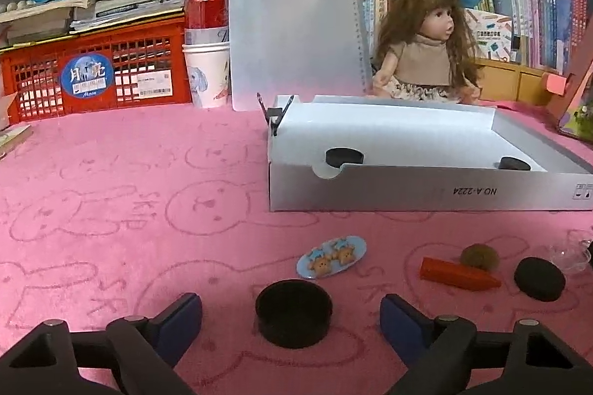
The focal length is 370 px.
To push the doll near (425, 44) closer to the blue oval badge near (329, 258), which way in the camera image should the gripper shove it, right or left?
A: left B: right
A
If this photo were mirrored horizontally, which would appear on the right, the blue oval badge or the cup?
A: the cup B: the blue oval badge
A
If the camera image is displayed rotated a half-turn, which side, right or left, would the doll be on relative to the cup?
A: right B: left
B
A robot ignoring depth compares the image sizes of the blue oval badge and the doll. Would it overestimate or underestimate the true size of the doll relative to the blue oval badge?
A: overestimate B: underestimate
B
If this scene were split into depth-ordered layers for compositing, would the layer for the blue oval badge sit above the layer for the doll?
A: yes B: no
A
